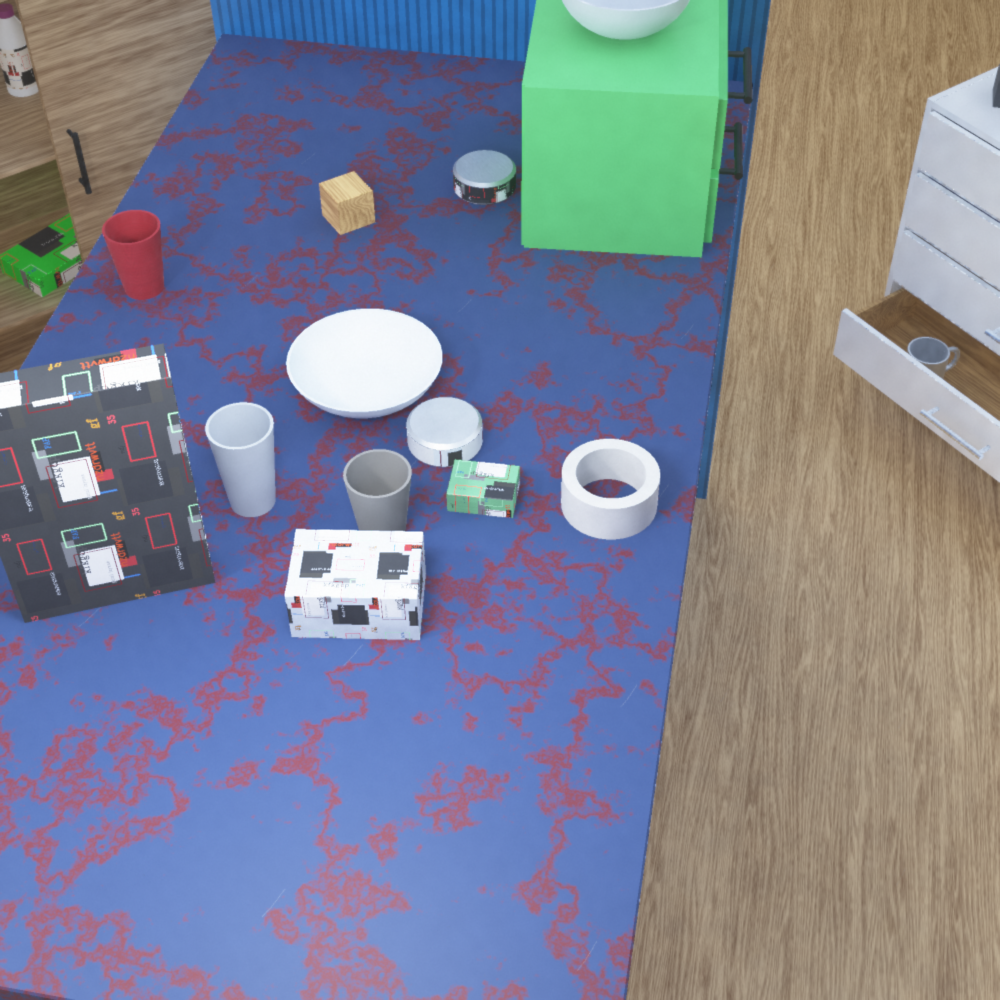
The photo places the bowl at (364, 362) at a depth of 1.84 meters.
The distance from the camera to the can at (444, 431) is 1.71 meters.
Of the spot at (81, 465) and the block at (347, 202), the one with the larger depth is the block at (347, 202).
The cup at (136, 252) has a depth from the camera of 1.87 meters.
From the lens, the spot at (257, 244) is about 2.01 meters away.
